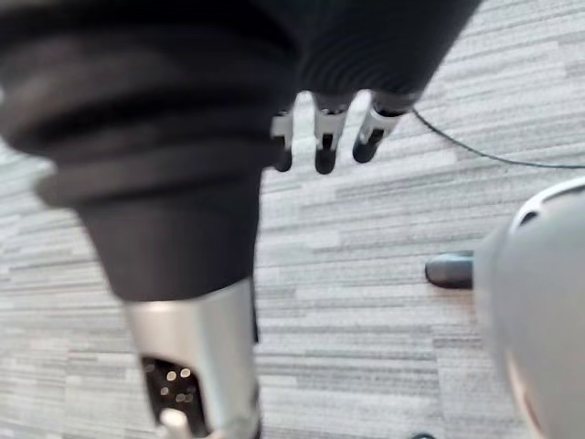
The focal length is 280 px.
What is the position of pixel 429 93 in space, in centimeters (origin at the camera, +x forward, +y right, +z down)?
(61.1, 32.0, -30.2)

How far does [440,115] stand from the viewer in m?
0.593

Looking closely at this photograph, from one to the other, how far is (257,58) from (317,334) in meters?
0.608

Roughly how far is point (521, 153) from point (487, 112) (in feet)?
0.348

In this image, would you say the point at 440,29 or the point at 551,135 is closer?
the point at 440,29

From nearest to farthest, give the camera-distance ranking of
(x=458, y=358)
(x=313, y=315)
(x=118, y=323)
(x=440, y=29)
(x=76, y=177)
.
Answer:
1. (x=76, y=177)
2. (x=440, y=29)
3. (x=458, y=358)
4. (x=313, y=315)
5. (x=118, y=323)

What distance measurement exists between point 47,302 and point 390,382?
1.042 m

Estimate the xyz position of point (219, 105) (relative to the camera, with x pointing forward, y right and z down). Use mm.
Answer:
(51, -12, -23)

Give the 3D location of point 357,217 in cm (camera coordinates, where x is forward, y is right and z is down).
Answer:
(61.3, 16.2, -2.8)

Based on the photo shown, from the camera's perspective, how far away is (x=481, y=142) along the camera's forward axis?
1.814 feet

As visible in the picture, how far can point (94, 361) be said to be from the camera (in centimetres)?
78.4

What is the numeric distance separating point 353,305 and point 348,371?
0.130m

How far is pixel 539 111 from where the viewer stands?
52.4 cm

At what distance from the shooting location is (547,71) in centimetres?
53.2

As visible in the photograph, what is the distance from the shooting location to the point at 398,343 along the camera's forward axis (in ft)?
1.760

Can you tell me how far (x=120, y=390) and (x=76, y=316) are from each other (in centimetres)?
27.8

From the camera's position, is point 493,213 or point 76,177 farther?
point 493,213

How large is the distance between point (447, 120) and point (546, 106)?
171 millimetres

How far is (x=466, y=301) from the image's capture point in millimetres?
509

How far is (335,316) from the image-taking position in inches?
23.23

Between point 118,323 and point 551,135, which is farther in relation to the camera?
point 118,323

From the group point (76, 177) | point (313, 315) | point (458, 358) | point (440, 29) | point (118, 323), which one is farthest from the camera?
point (118, 323)

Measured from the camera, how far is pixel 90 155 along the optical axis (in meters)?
0.048
